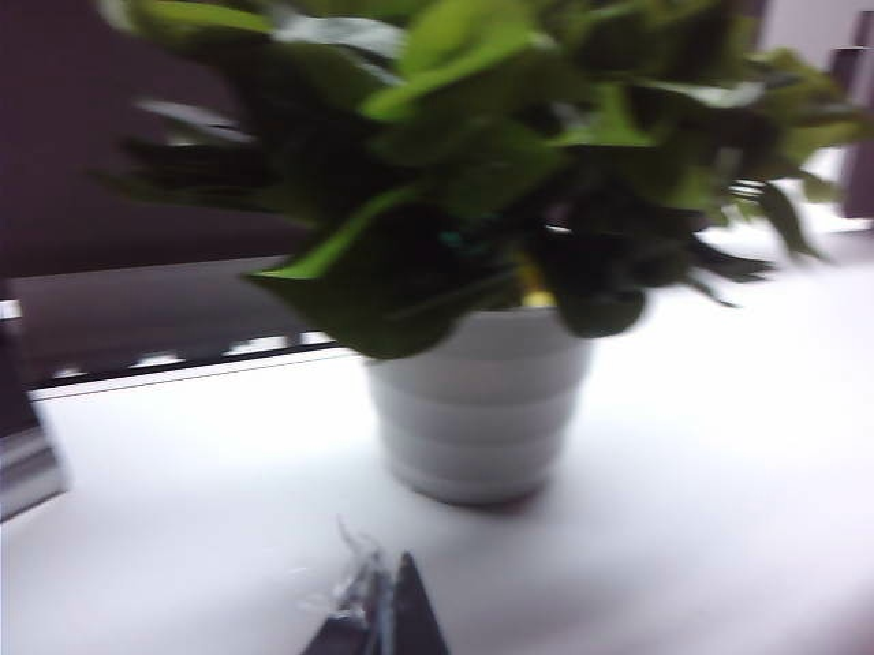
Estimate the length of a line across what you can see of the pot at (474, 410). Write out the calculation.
True size ≈ 11.4 cm
Edges: (382, 433), (579, 385)
Apparent size = sqrt((579 - 382)^2 + (433 - 385)^2) = 203 px
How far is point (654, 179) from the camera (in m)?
0.178
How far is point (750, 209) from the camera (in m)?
0.290
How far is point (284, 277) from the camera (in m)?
0.194
